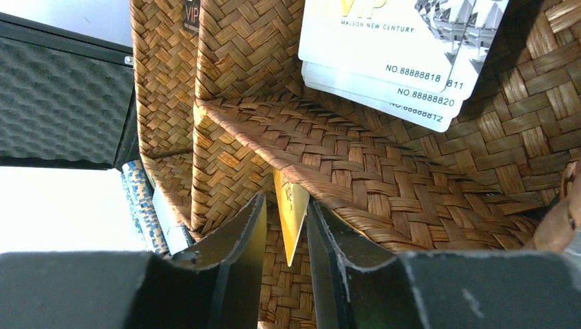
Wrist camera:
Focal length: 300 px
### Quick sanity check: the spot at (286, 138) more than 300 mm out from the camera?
nope

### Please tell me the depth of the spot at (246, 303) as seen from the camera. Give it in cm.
8.2 cm

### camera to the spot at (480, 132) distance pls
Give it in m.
0.126 m

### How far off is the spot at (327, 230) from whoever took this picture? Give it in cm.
9.6 cm

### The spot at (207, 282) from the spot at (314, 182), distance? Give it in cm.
6.7 cm

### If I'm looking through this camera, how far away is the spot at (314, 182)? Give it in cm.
10.8 cm

